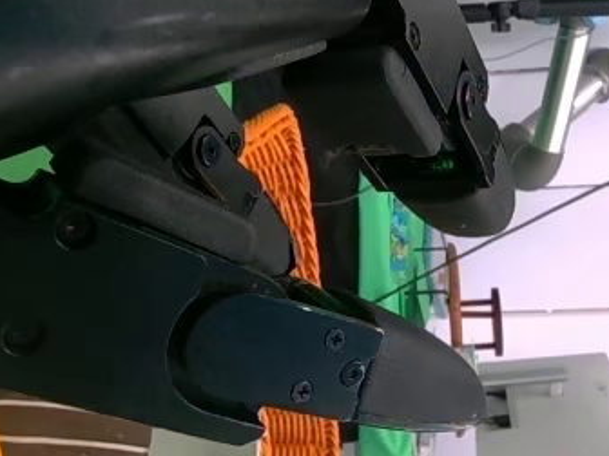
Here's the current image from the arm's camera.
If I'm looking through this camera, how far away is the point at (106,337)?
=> 10.1 cm
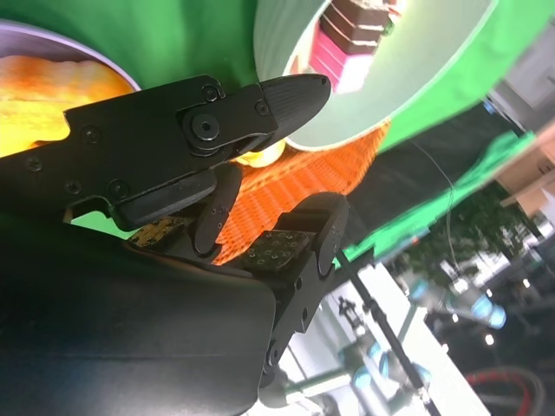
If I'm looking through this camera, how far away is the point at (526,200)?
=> 225.4 cm
